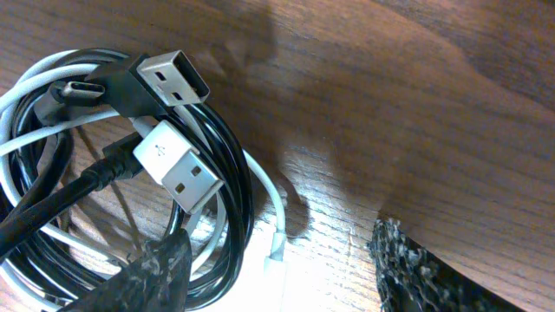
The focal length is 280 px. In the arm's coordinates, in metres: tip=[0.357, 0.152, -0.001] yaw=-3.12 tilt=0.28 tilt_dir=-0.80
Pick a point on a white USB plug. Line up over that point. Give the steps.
White USB plug: at (166, 154)
Spot straight below the gripper: (278, 246)
Gap right in the image: about -0.029 m
Gap up in the image: about 0.037 m
Image right, in the arm's axes = (cos(yaw), sin(yaw)) = (cos(-3.12), sin(-3.12)) = (-1.000, -0.022)
Image up, in the arm's axes = (-sin(yaw), cos(yaw)) = (0.022, -1.000)
Move = gap right * image right + gap up * image up = -0.029 * (-1.000, -0.022) + 0.037 * (0.022, -1.000) = (0.030, -0.036) m
Target = tip + move = (0.357, 0.152) + (0.030, -0.036) = (0.387, 0.116) m
Length of the move = sqrt(0.030^2 + (-0.036)^2) = 0.047 m
Already lined up (within 0.02 m)? 0.047 >= 0.02, so no
